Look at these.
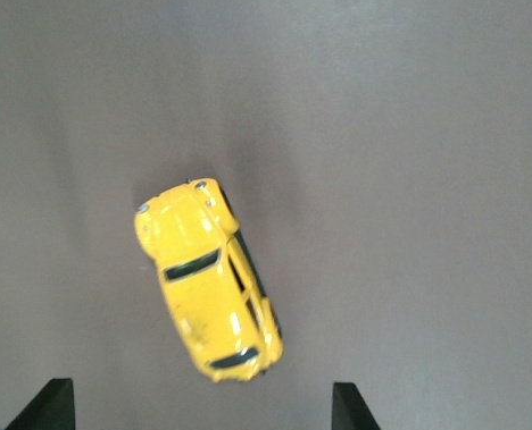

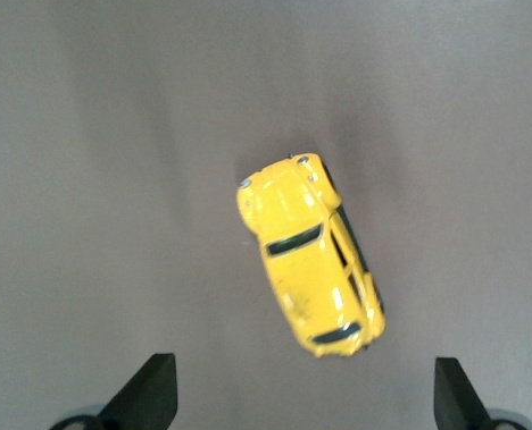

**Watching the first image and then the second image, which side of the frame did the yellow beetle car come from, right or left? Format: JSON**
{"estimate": "left"}

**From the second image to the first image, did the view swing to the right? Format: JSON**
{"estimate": "yes"}

